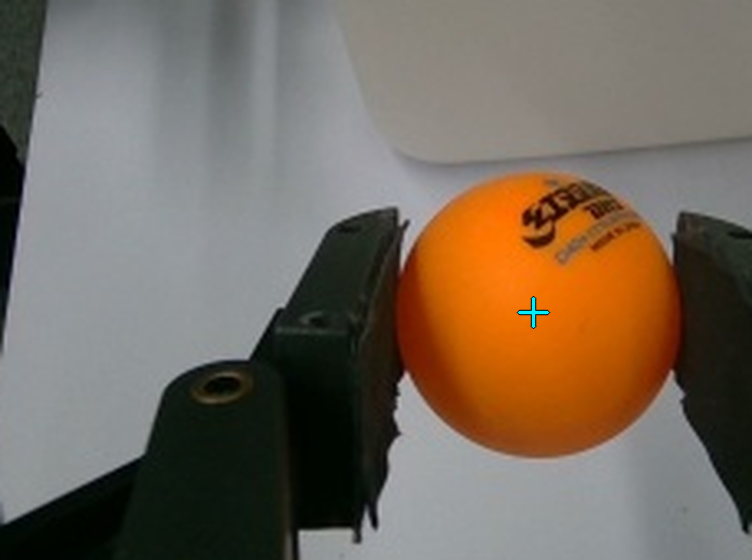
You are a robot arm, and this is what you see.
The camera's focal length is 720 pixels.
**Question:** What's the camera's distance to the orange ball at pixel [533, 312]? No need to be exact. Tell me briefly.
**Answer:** The camera is separated from the orange ball at pixel [533, 312] by 3 in.

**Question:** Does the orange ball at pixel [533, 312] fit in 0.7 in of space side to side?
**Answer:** Nope.

